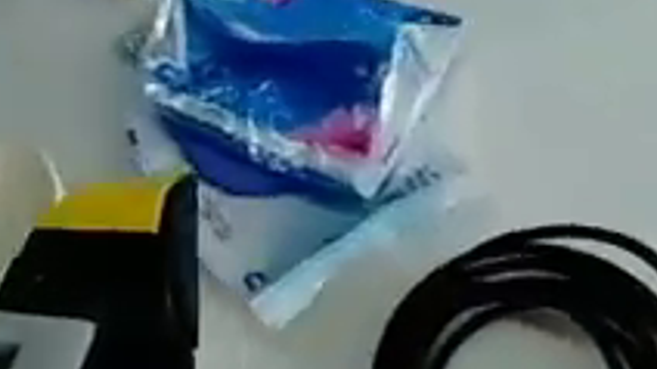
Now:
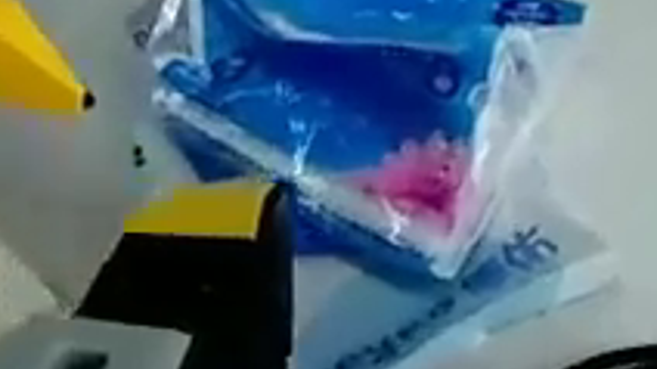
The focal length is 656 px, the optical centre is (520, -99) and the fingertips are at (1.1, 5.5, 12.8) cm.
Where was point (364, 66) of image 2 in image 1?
[305, 60]
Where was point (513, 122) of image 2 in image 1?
[411, 91]
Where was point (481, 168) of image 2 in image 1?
[387, 122]
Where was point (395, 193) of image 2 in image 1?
[328, 142]
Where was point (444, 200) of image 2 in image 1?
[366, 145]
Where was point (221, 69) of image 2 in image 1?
[198, 69]
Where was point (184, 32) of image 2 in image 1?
[170, 41]
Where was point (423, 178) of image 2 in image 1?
[350, 131]
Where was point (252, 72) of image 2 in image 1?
[222, 70]
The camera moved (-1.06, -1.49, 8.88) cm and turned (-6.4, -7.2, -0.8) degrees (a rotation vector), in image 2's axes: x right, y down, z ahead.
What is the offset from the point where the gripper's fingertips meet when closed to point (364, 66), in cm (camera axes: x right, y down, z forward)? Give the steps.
In image 1: (305, 60)
Lens distortion: noticeable, but triangulation still works here
With the camera's turn undone = (305, 60) rotated by (6.4, 7.2, 0.8) degrees = (395, -22)
Disparity in y = -22 - 66 = -88 px
Pixels from centre = -22 - (-99) = 77 px
Depth = (focal length * move down - pixels from centre * move ahead) / disparity = (656 * (-1.49) - 77 * 8.88) / (-88) = (-977.44 - 683.76) / (-88) = -1661.2 / (-88) = 18.9 cm
Right of the camera ~ -4.7 cm
Down from the camera ~ 5.0 cm
Offset = (right, down, depth) - fingertips = (-4.7, 5.0, 18.9) - (1.1, 5.5, 12.8) = (-5.8, -0.5, 6.1) cm
Between the fingers? no
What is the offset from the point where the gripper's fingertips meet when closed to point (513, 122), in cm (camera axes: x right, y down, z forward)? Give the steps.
In image 1: (411, 91)
Lens distortion: small
With the camera's turn undone = (411, 91) rotated by (6.4, 7.2, 0.8) degrees = (494, 11)
Disparity in y = 11 - 122 = -111 px
Pixels from centre = 11 - (-99) = 110 px
Depth = (focal length * move down - pixels from centre * move ahead) / disparity = (656 * (-1.49) - 110 * 8.88) / (-111) = (-977.44 - 976.8) / (-111) = -1954.24 / (-111) = 17.6 cm
Right of the camera ~ -0.2 cm
Down from the camera ~ 6.2 cm
Offset = (right, down, depth) - fingertips = (-0.2, 6.2, 17.6) - (1.1, 5.5, 12.8) = (-1.3, 0.7, 4.8) cm
Between the fingers? no
